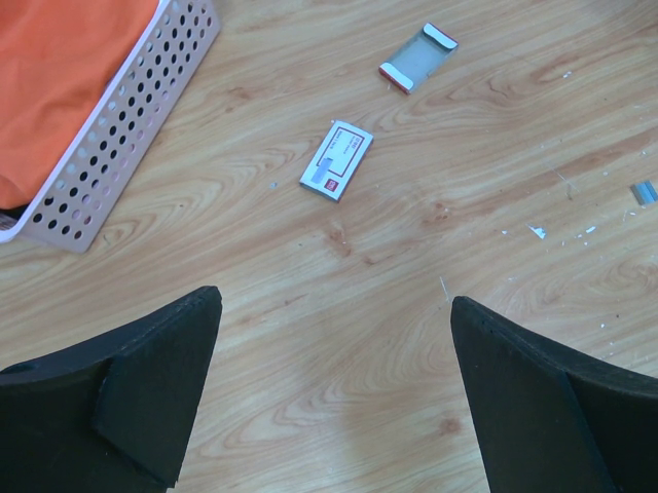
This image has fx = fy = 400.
- my fingertips and the small white box located at (x=330, y=172): how far apart?
- 21.9 centimeters
- Quick one: lateral offset from the jaws to the basket located at (x=72, y=205)?
- left: 21.6 centimeters
- How much further along its pointing direction must the tool tip go to reach the level of the basket located at (x=72, y=205)?
- 14.8 centimeters
